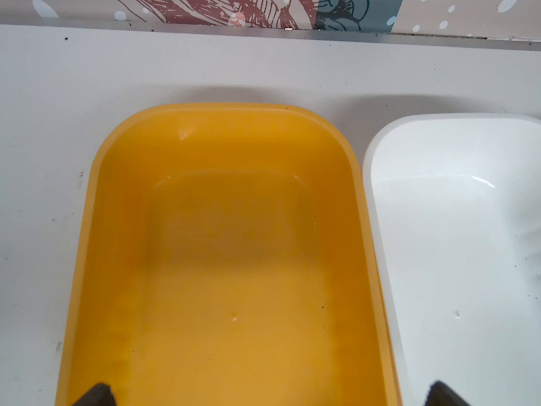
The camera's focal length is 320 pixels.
Suppose two copies of the white tub near 523,313 slid sideways at the same speed in opposite directions. Which way, right or left, is the one that exits the photo last going?
[A] right
[B] left
[B]

If the left and right halves of the photo were swapped, would the part of the white tub near 523,313 end up in the right half?
[A] no
[B] yes
[A]

